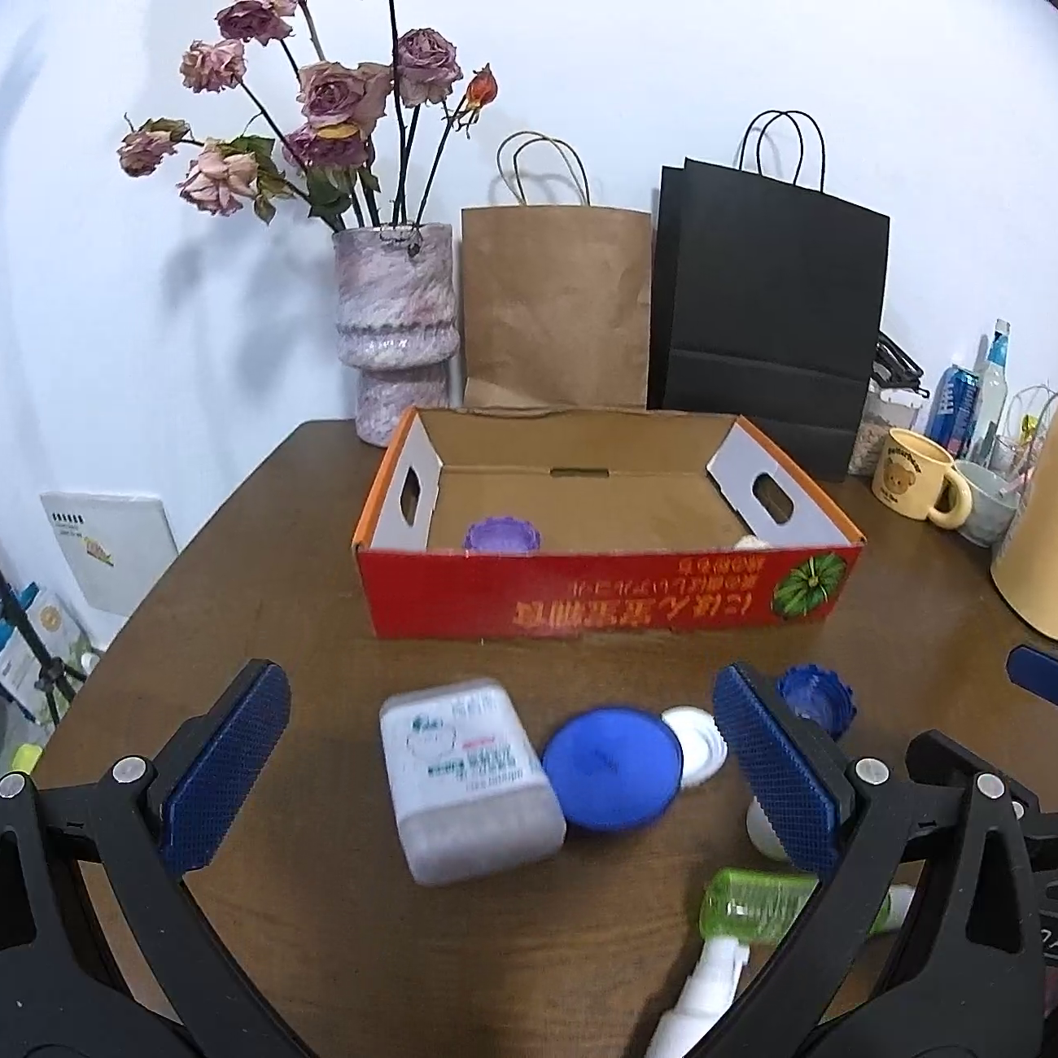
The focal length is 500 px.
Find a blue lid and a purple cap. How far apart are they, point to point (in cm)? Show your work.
Blue lid: at (614, 766), depth ≈ 20.0 cm
Purple cap: at (501, 536), depth ≈ 35.6 cm
Offset in the image plane ≈ 10.9 cm
Depth offset = 35.6 - 20.0 = 15.6 cm
Total distance = √(offset in the image plane² + depth offset²) = √(10.9² + 15.6²) = 19.0 cm
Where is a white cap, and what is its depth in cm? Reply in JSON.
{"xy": [697, 741], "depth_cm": 21.6}
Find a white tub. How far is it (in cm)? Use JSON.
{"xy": [467, 778], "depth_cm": 17.7}
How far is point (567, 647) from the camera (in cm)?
29.5
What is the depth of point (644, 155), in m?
0.434
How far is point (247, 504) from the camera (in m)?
0.435
